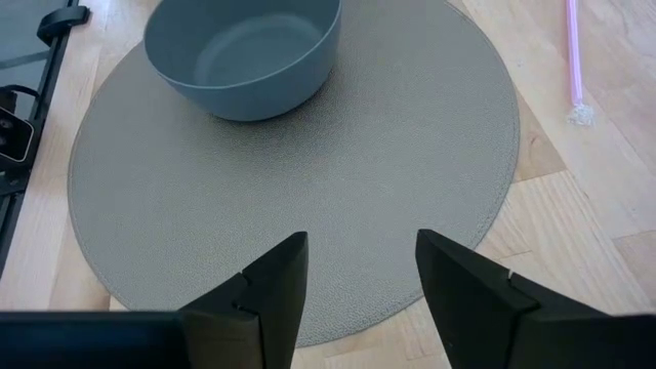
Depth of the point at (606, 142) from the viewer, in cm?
about 23.4 cm
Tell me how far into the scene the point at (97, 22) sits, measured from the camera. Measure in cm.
about 39.7 cm
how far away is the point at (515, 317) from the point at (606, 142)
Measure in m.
about 0.248 m
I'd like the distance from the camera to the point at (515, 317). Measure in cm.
about 5.8 cm
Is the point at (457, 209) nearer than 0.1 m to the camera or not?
no
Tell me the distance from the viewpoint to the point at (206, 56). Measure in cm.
about 32.4 cm
